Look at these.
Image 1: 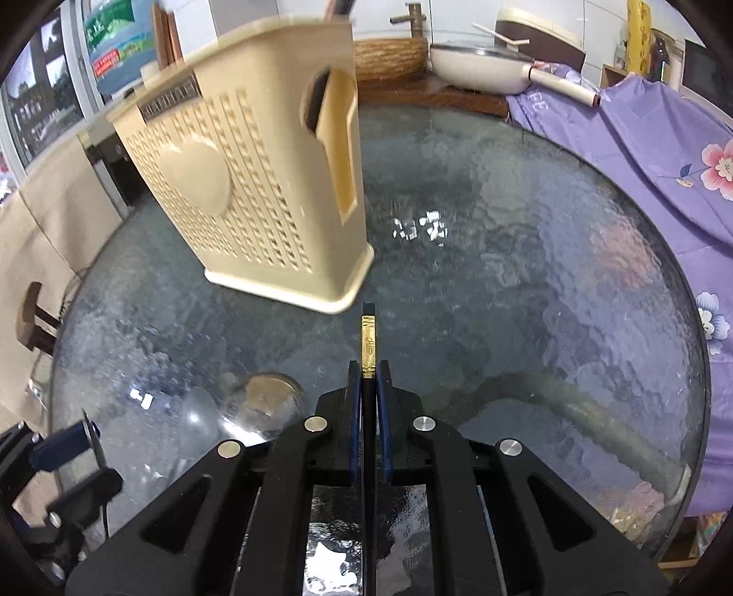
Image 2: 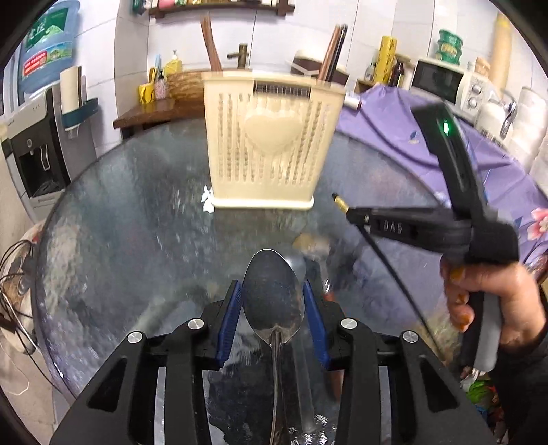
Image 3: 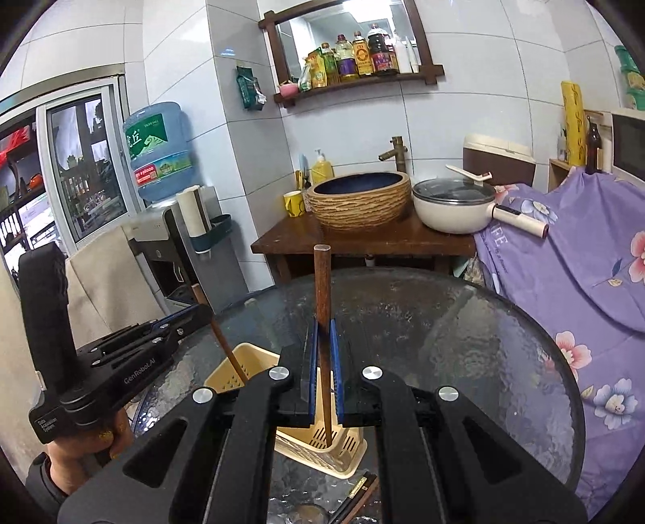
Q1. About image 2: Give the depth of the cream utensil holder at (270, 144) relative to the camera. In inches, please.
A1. 7.9

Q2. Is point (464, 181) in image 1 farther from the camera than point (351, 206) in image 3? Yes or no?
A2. No

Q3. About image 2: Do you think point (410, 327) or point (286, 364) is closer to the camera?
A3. point (286, 364)

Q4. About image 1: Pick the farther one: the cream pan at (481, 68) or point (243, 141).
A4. cream pan at (481, 68)

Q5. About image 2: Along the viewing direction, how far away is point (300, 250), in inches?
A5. 8.3

